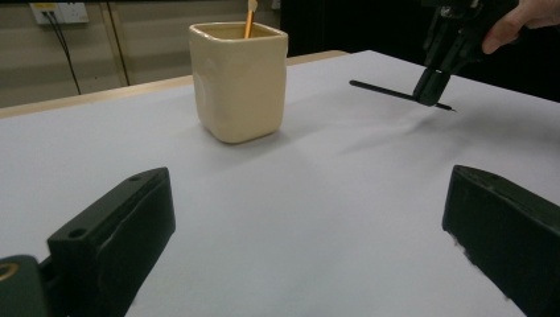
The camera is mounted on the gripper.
the cream square cup aperture needed: 9.4 centimeters
estimated depth of the cream square cup: 25.9 centimeters
